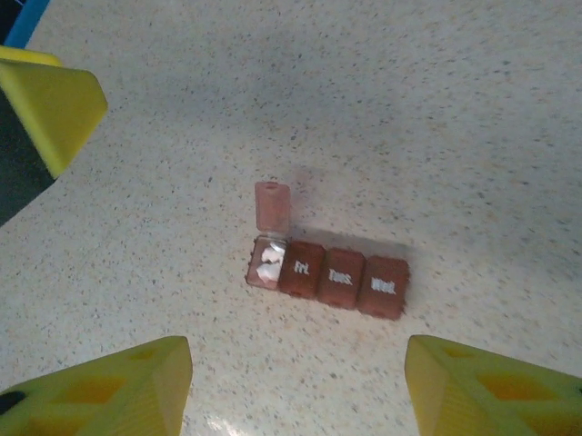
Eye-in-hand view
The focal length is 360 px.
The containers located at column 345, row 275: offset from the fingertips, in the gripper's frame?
right by 3.3 cm, down by 6.6 cm, forward by 13.1 cm
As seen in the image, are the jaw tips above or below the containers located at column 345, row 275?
below
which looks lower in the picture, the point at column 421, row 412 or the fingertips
the point at column 421, row 412
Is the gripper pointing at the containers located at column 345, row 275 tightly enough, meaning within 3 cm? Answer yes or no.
no
